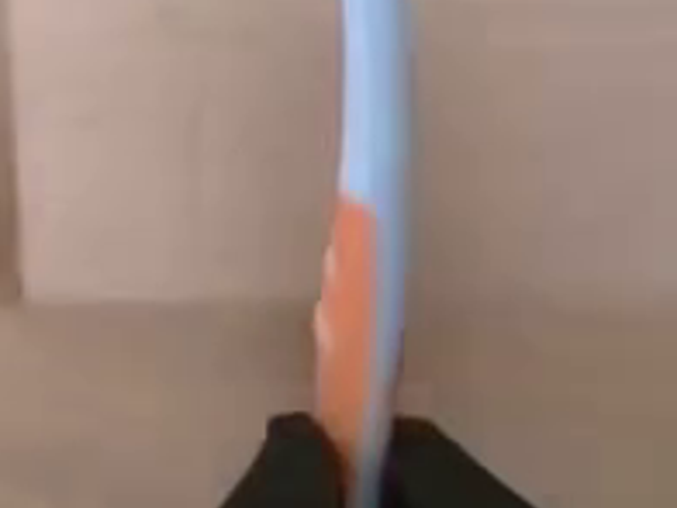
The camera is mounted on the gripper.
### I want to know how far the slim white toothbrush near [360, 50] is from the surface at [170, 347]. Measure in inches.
1.4

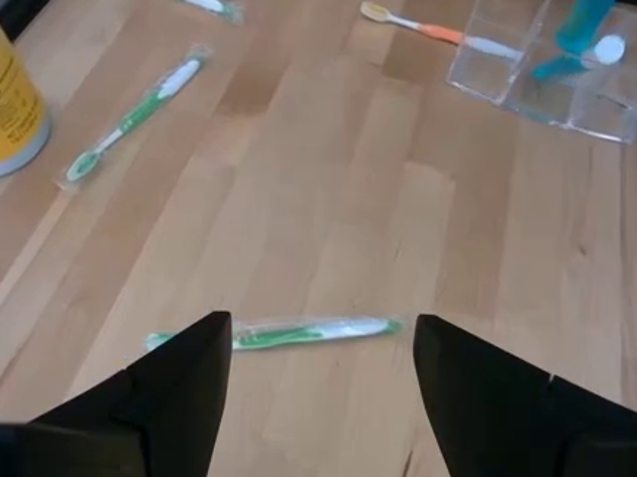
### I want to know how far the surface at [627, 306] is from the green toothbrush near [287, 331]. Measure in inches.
10.6

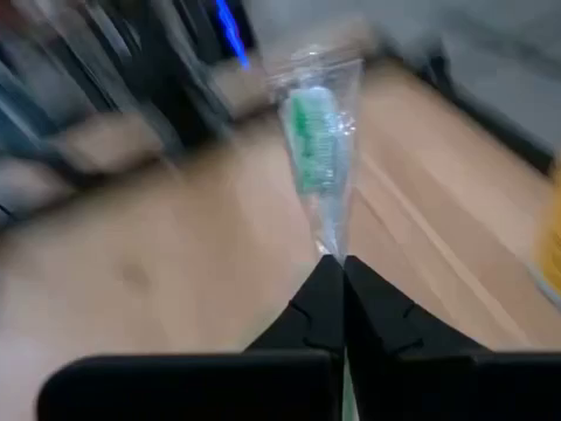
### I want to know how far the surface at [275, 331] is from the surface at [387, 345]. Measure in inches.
0.7

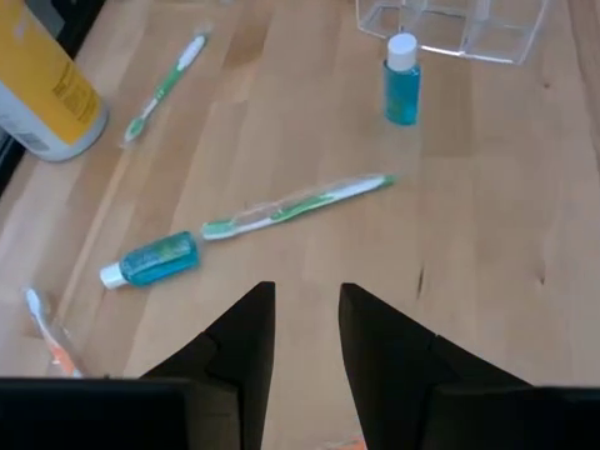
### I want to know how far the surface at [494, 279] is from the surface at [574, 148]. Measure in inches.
5.8

